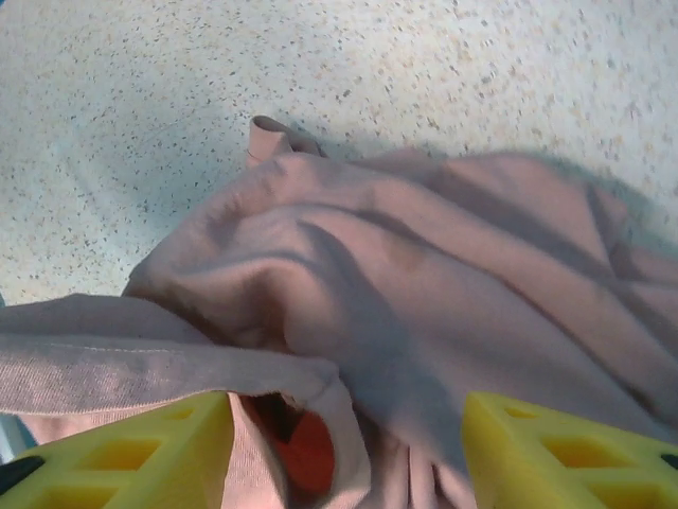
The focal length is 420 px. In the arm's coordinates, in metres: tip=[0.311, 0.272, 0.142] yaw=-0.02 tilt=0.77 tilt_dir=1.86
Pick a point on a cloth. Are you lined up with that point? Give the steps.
Cloth: at (346, 296)
Where the gripper would land if lowered vertically: (390, 399)
Error right in the image: about -0.014 m
Error up in the image: about 0.035 m
Image right, in the arm's axes = (cos(yaw), sin(yaw)) = (cos(-0.02), sin(-0.02)) = (1.000, -0.020)
Image up, in the arm's axes = (-sin(yaw), cos(yaw)) = (0.020, 1.000)
Move = error right * image right + error up * image up = -0.014 * (1.000, -0.020) + 0.035 * (0.020, 1.000) = (-0.013, 0.035) m
New position = tip + move = (0.311, 0.272) + (-0.013, 0.035) = (0.298, 0.307) m
Distance to move = sqrt((-0.013)^2 + 0.035^2) = 0.037 m
Lined up (within 0.02 m)? 0.037 >= 0.02, so no
